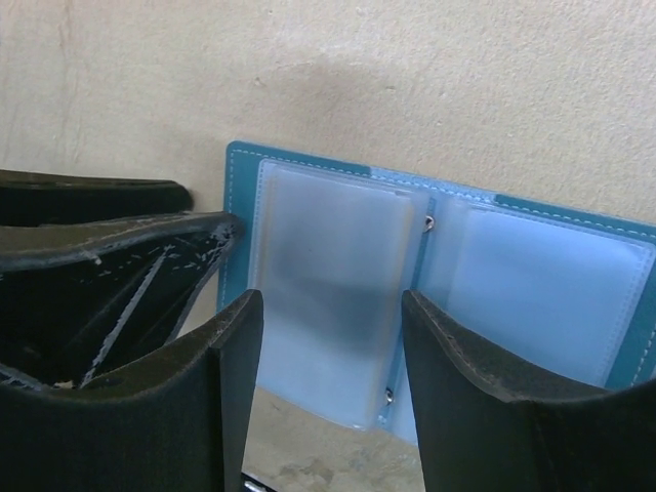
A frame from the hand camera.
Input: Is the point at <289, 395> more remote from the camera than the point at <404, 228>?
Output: yes
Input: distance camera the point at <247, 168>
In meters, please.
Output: around 0.177m
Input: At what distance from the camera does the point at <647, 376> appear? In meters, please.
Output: around 0.136m
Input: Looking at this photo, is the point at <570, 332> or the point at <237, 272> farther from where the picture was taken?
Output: the point at <237, 272>
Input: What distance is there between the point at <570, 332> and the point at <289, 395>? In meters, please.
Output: around 0.113m
